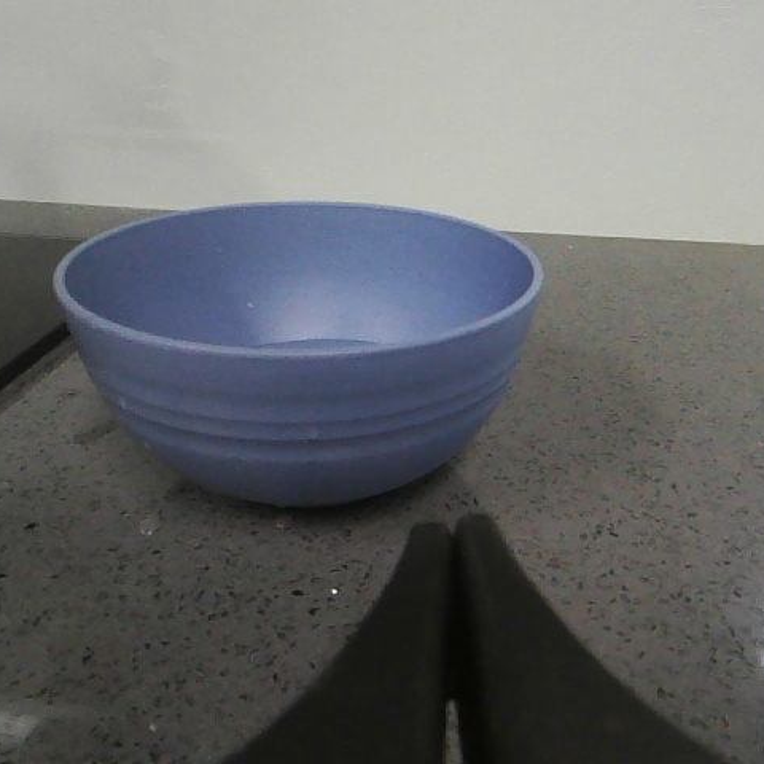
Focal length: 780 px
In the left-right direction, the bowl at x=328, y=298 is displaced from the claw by 2.0 inches left.
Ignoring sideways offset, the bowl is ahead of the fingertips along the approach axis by 8.7 inches.
